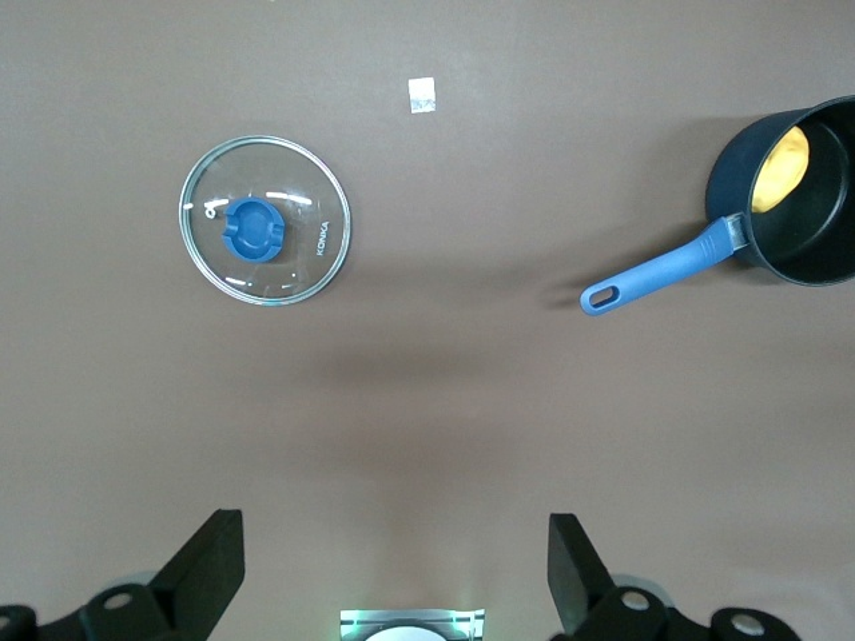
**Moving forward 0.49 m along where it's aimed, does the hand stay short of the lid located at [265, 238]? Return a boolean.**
false

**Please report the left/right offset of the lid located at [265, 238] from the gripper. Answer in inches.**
left 5.9 in

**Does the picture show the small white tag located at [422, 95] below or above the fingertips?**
above

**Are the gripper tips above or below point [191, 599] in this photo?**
above

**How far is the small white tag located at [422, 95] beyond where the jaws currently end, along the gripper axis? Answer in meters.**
0.363 m

